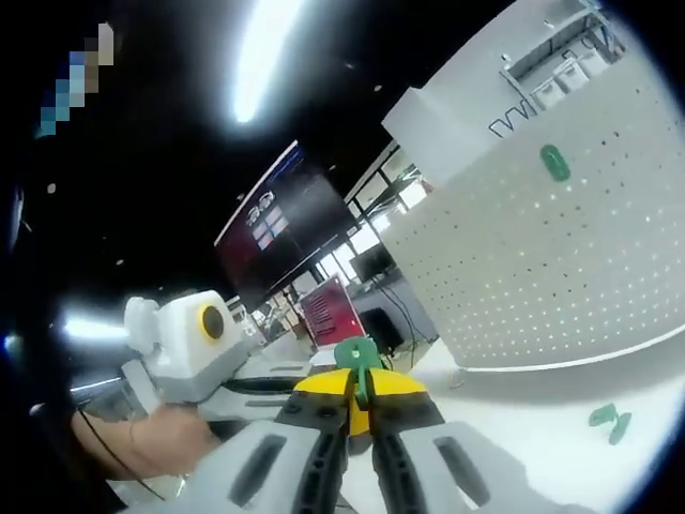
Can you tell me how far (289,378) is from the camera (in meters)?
0.14

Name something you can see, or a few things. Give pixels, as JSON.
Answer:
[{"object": "white tabletop", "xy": [534, 427]}]

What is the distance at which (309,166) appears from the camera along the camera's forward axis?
0.62 m

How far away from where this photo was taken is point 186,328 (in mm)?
102

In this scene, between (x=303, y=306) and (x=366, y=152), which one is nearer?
(x=303, y=306)

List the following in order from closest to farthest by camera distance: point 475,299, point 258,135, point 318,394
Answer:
point 318,394 → point 475,299 → point 258,135

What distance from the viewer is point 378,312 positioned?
2.71 metres

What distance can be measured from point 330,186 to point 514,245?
49.3 centimetres

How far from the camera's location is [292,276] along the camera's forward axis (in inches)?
28.98

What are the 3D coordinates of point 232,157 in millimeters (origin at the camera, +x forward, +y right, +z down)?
(2016, -1358, -1154)

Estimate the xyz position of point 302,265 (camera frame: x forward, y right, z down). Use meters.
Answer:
(0.703, -0.172, 0.006)

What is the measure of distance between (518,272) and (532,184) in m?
0.13

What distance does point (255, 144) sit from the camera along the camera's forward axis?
204.7 cm

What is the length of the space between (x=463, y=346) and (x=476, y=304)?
0.12 metres

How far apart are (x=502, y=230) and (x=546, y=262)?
8.0cm

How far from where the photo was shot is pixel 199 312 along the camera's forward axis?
117mm

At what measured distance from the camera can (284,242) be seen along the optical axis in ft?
2.32

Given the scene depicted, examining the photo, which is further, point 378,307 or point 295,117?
point 378,307
